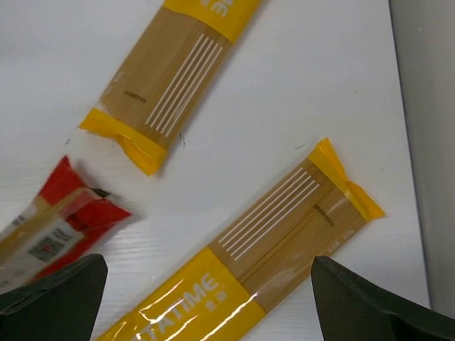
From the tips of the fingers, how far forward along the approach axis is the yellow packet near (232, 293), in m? 0.078 m
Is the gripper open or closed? The gripper is open, with its two dark fingers apart.
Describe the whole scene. Two yellow and brown packets with white stripes lie on a white surface, along with a red-ended packet at the left that has a square printed code. Two dark gripper fingers reach in from the bottom of the view, and a pale grey strip runs down the right side.
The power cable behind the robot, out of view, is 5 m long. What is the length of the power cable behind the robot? 5 m
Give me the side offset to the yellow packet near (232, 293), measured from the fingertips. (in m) right: 0.015 m
